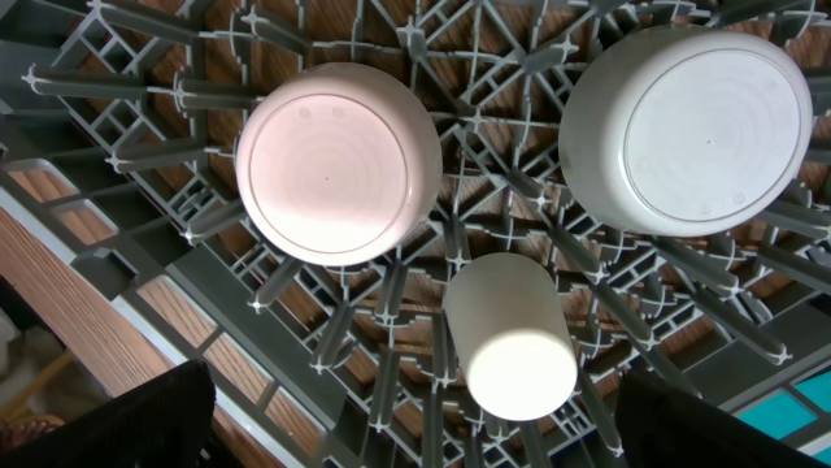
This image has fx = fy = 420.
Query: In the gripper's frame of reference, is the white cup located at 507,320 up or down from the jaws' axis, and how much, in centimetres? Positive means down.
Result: 6.2
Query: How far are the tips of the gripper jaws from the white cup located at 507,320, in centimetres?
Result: 13.0
